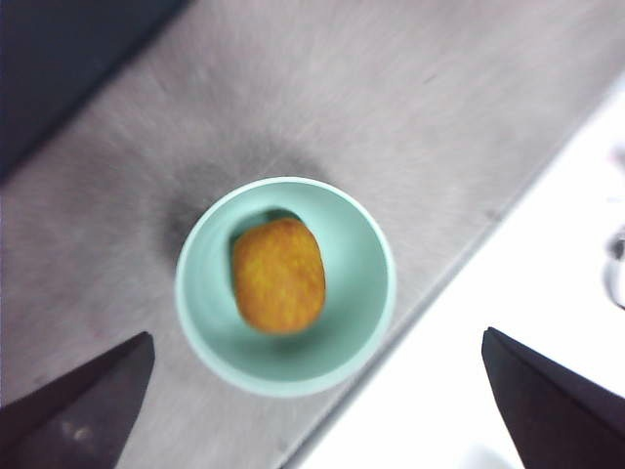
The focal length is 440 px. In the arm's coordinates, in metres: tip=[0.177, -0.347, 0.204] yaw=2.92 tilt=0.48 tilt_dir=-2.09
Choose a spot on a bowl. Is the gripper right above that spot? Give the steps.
Bowl: at (300, 363)
Going straight down, the gripper lands at: (287, 308)
Offset right in the image: about 0.007 m
Offset up in the image: about -0.033 m
Image right, in the arm's axes = (cos(yaw), sin(yaw)) = (cos(2.92), sin(2.92)) = (-0.976, 0.220)
Image up, in the arm's axes = (-sin(yaw), cos(yaw)) = (-0.220, -0.976)
Move = offset right * image right + offset up * image up = 0.007 * (-0.976, 0.220) + (-0.033) * (-0.220, -0.976) = (0.000, 0.034) m
Target = tip + move = (0.177, -0.347) + (0.000, 0.034) = (0.177, -0.313) m
Length of the move = sqrt(0.000^2 + 0.034^2) = 0.034 m
Lined up (within 0.02 m)? 0.034 >= 0.02, so no
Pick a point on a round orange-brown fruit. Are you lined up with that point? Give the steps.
Round orange-brown fruit: at (276, 256)
Going straight down, the gripper lands at: (287, 308)
Offset right in the image: about -0.007 m
Offset up in the image: about 0.030 m
Image right, in the arm's axes = (cos(yaw), sin(yaw)) = (cos(2.92), sin(2.92)) = (-0.976, 0.220)
Image up, in the arm's axes = (-sin(yaw), cos(yaw)) = (-0.220, -0.976)
Move = offset right * image right + offset up * image up = -0.007 * (-0.976, 0.220) + 0.030 * (-0.220, -0.976) = (0.000, -0.031) m
Target = tip + move = (0.177, -0.347) + (0.000, -0.031) = (0.177, -0.378) m
Length of the move = sqrt(0.000^2 + (-0.031)^2) = 0.031 m
Lined up (within 0.02 m)? 0.031 >= 0.02, so no
